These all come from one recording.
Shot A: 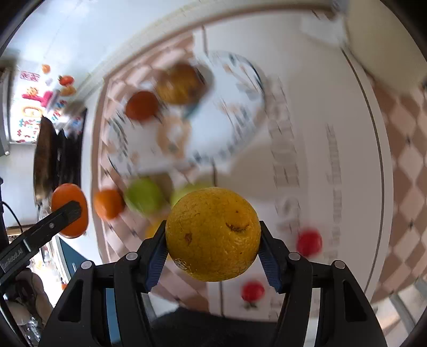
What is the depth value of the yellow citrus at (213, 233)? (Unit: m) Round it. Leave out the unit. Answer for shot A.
0.08
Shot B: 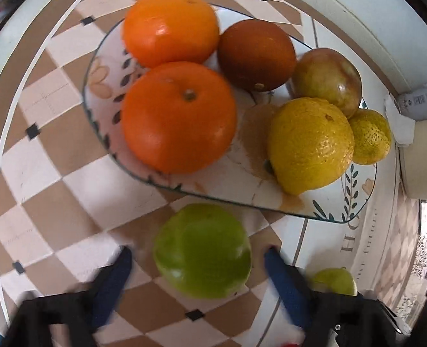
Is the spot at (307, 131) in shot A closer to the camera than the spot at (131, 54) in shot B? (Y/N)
N
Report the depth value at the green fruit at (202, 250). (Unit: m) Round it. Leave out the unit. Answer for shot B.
0.09
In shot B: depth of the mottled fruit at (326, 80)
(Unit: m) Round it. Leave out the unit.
0.11
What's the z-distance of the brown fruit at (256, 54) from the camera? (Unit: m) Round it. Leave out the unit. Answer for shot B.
0.10
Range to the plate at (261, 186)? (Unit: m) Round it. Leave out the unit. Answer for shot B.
0.13
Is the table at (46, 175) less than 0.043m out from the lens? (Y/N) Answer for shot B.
N
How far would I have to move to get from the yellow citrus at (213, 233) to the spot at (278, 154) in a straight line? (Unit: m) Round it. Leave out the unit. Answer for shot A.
0.14
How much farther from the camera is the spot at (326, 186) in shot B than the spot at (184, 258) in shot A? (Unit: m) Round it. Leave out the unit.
0.08
